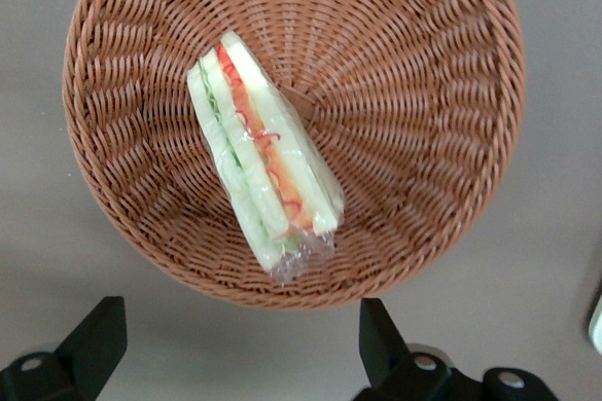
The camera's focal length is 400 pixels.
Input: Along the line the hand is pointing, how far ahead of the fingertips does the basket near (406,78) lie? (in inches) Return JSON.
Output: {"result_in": 5.4}
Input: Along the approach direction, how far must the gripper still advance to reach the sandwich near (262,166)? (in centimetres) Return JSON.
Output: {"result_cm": 6.4}
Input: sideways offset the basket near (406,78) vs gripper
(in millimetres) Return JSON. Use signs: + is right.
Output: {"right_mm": 106}
